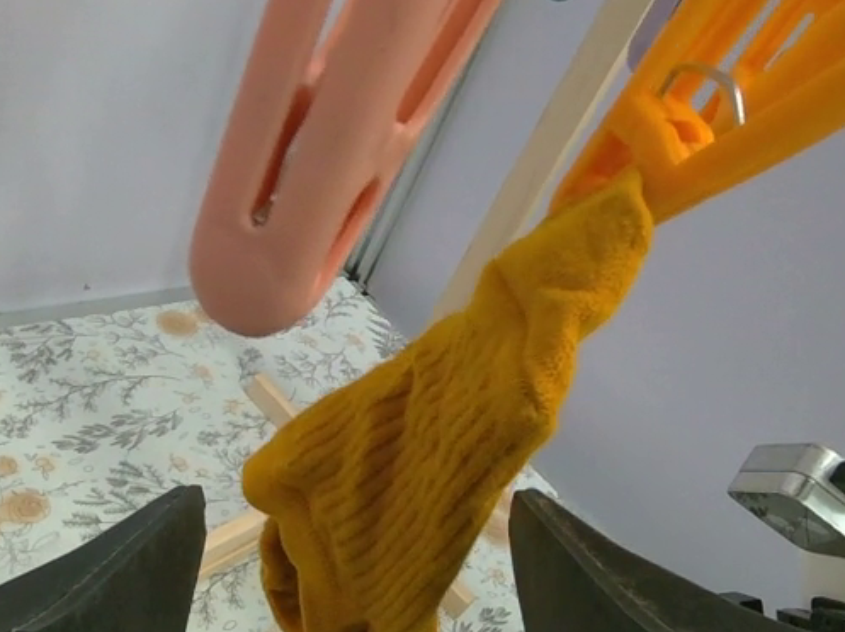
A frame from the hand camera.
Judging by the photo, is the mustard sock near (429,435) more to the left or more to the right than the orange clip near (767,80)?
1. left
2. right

1

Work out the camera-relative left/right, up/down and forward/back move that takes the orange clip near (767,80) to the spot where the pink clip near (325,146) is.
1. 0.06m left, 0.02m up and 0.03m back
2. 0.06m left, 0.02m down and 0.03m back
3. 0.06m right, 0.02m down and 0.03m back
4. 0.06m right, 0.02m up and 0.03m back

2

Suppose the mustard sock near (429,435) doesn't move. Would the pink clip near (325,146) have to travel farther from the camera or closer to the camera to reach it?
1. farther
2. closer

1

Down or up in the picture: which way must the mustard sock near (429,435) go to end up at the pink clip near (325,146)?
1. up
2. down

1

